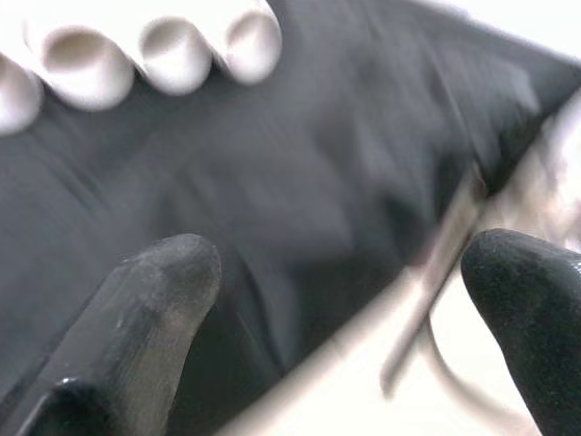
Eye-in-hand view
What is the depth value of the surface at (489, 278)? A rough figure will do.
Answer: 3 inches
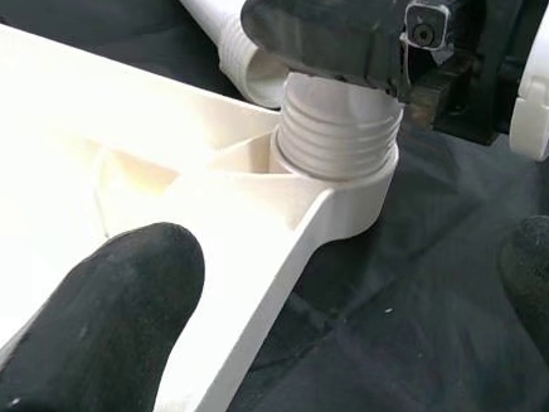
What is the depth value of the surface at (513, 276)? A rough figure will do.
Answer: 4 inches
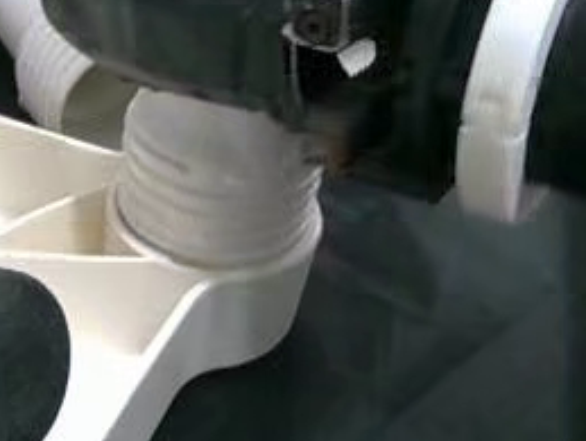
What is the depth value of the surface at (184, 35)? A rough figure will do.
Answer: 7 inches
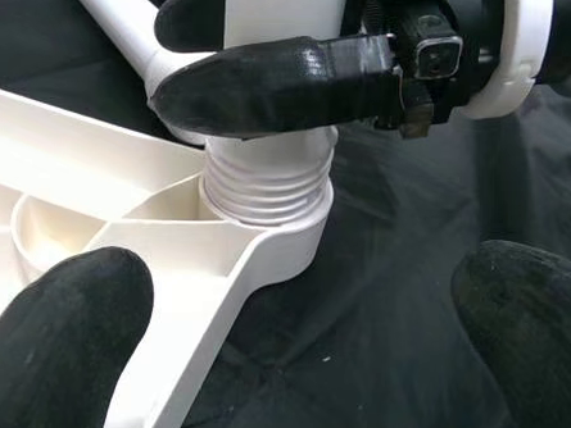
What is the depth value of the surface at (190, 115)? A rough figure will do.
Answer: 6 inches
